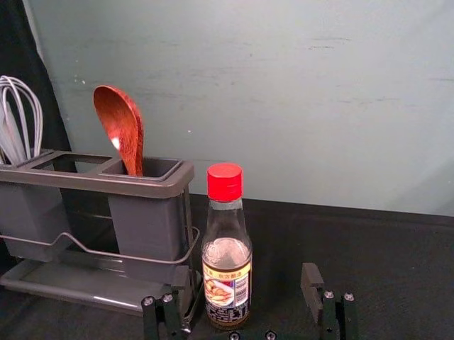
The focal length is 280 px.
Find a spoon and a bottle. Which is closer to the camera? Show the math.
Spoon: at (121, 126), depth ≈ 26.8 cm
Bottle: at (228, 265), depth ≈ 24.0 cm
Comparison: 24.0 < 26.8
Closer to the camera: bottle
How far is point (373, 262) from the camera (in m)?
0.366
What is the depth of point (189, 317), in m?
0.285
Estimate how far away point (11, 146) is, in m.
0.281
